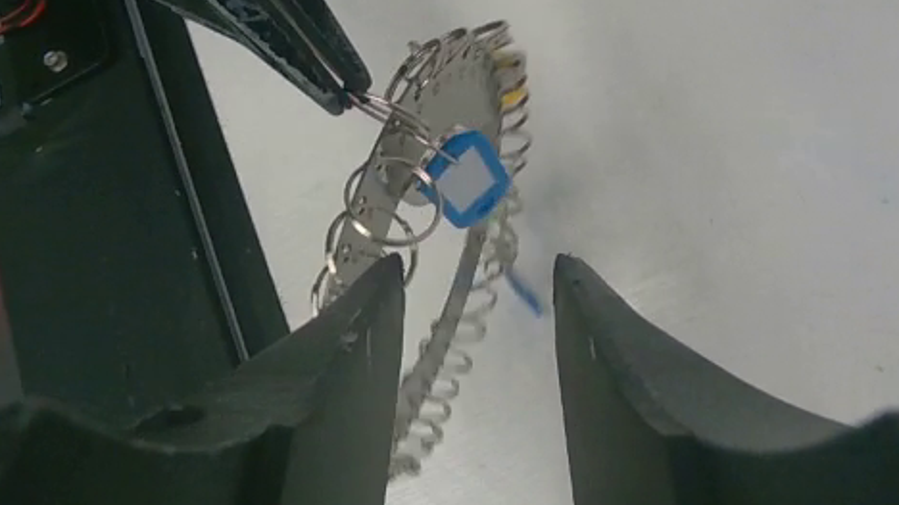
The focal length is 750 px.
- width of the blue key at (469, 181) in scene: 0.8 in
